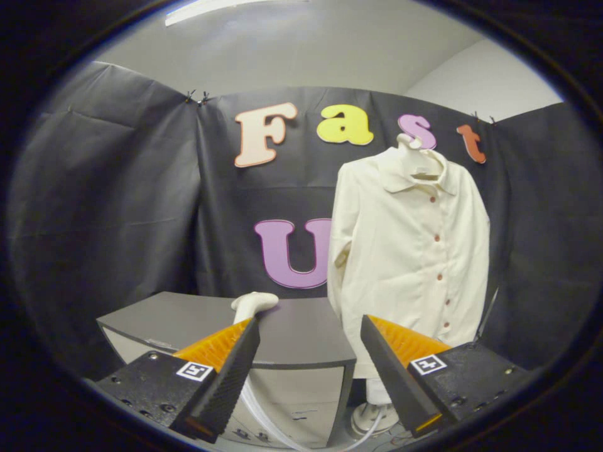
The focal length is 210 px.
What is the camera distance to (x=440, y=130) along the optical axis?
0.755 m

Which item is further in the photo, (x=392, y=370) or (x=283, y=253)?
(x=283, y=253)

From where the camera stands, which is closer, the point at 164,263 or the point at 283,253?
the point at 164,263

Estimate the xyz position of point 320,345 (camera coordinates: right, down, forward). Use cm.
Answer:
(2.8, 21.7, 27.4)

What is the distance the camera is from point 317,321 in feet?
1.218

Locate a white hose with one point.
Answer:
(263, 424)

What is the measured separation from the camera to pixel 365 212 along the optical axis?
1.282 ft

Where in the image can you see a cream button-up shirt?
(411,251)

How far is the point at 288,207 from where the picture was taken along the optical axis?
0.741m

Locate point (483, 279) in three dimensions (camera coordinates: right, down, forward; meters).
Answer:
(0.454, 0.148, 0.343)

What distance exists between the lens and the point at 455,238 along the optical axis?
374 mm

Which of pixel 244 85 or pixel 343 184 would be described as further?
pixel 244 85

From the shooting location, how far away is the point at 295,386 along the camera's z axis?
22.3 centimetres

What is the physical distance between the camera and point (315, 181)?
74.1 centimetres

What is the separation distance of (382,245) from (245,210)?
0.526 metres

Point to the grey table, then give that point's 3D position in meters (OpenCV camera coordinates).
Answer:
(294, 343), at (-0.013, 0.218, 0.284)

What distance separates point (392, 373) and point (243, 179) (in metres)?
0.773

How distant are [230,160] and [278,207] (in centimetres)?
29.2

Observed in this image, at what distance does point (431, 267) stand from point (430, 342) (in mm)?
350

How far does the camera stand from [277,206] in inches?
29.15
